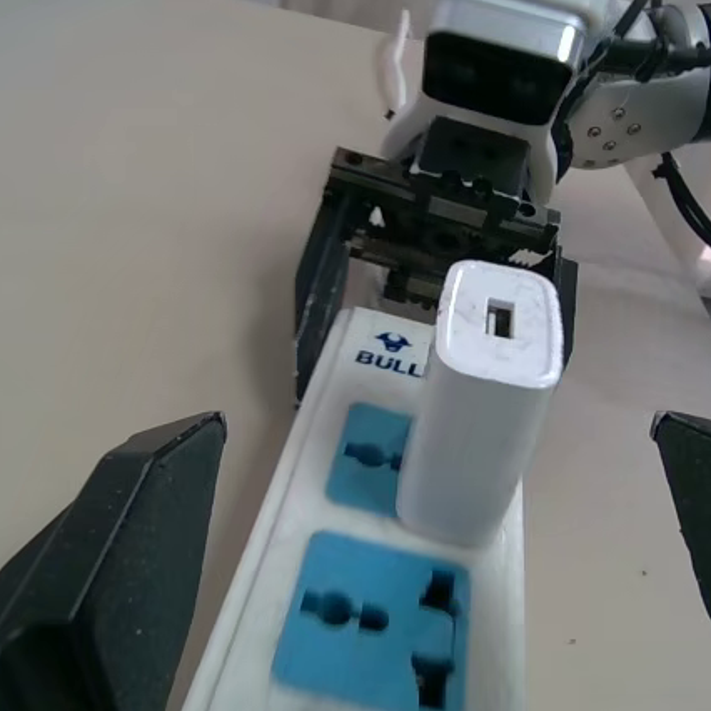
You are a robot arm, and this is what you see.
Quick check: width of the white charger, in centimeters? Roughly is fine. Answer in JSON.
=> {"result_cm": 2}
In this picture, how far from the camera is the white charger, in centimeters? Roughly is fine. Answer in JSON.
=> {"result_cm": 12}
How much length does the white charger have, in centimeters? Roughly is fine. Answer in JSON.
=> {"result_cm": 6}
Depth estimate for the power strip, please. In centimeters, please. Roughly is fine. Answer in JSON.
=> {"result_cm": 12}
